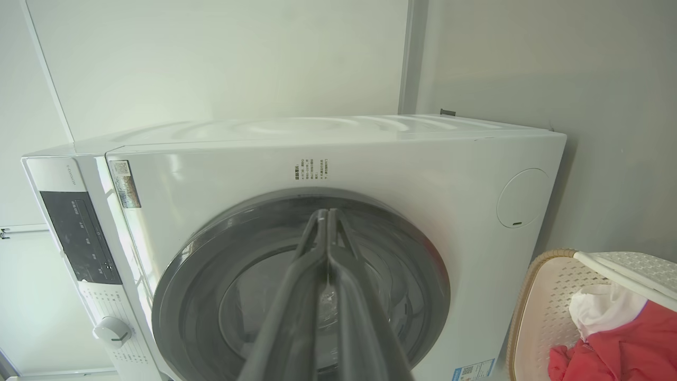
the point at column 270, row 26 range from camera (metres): 0.820
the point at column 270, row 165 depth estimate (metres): 0.370
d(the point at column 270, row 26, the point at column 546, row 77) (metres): 0.775
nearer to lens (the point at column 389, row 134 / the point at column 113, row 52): point at column 389, row 134
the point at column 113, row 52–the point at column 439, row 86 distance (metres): 1.047
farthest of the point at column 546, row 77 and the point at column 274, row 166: point at column 546, row 77
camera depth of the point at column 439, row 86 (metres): 0.876
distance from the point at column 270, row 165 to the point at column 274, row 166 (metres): 0.007
